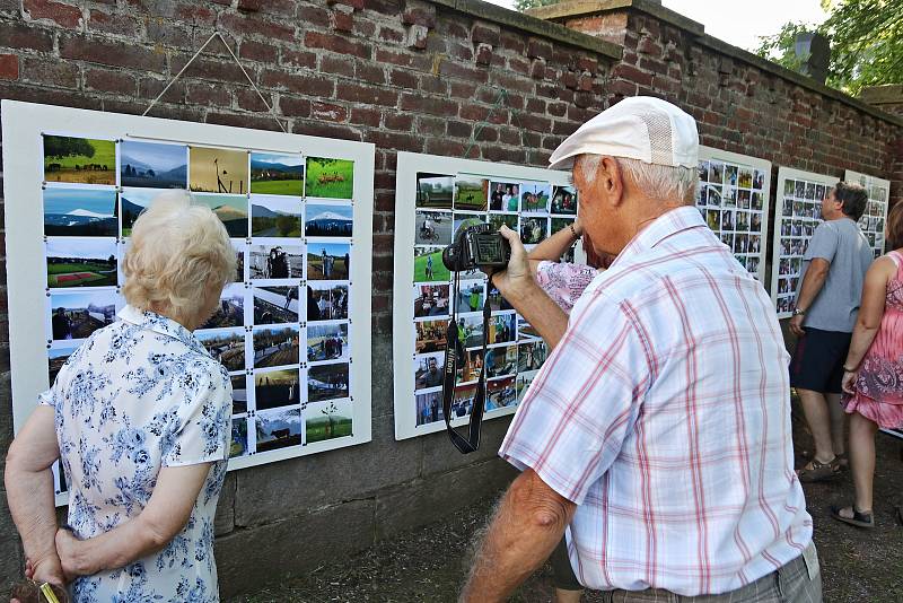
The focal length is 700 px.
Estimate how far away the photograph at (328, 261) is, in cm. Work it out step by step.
Endpoints: (306, 261), (349, 261)
Real size: about 19.7 cm
Size in pixels = 349 - 306 = 43 px
Distance = focal length * real size / size in pixels = 700 * 19.7 / 43 = 320.7 cm
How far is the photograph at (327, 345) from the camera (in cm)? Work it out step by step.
Endpoints: (307, 342), (347, 342)
Real size: about 18.8 cm
Size in pixels = 347 - 307 = 40 px
Distance = focal length * real size / size in pixels = 700 * 18.8 / 40 = 329.0 cm
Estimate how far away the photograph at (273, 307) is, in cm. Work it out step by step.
Endpoints: (253, 305), (299, 305)
Real size: about 19.8 cm
Size in pixels = 299 - 253 = 46 px
Distance = focal length * real size / size in pixels = 700 * 19.8 / 46 = 301.3 cm
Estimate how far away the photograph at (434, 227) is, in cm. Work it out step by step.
Endpoints: (415, 227), (453, 227)
Real size: about 19.5 cm
Size in pixels = 453 - 415 = 38 px
Distance = focal length * real size / size in pixels = 700 * 19.5 / 38 = 359.2 cm
